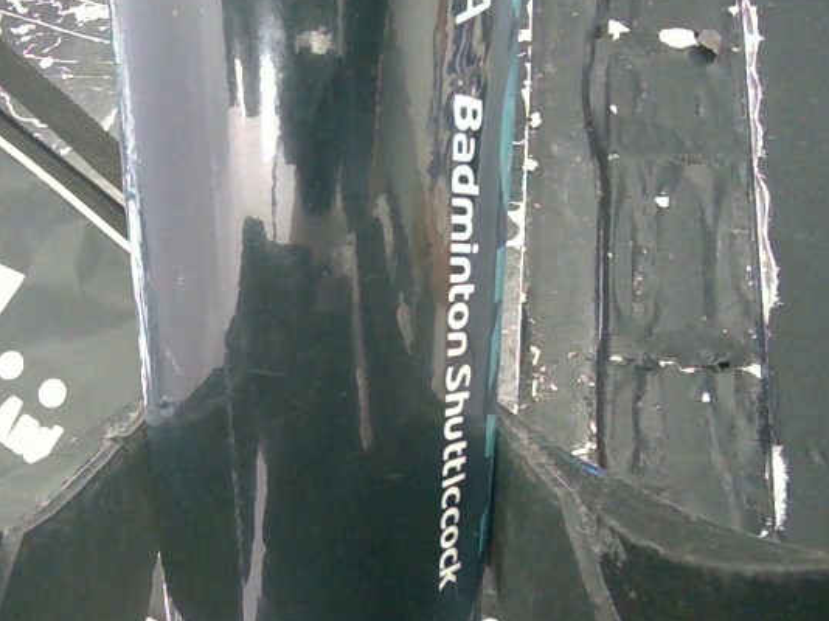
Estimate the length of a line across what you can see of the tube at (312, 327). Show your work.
Actual size ≈ 5.7 cm
Endpoints: (142, 327), (499, 327)
Apparent size = 499 - 142 = 357 px
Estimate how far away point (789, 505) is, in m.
0.25
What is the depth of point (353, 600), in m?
0.11
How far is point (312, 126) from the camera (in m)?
0.09
